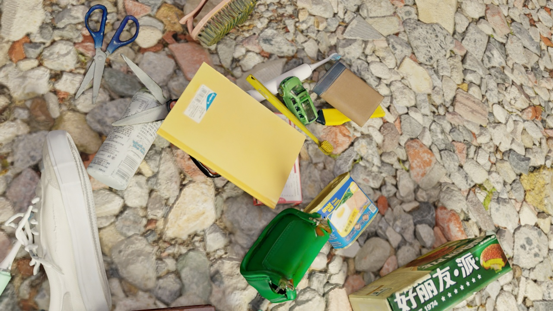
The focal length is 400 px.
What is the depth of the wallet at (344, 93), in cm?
72.7
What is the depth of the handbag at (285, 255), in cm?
56.8
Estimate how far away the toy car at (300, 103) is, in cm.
68.9
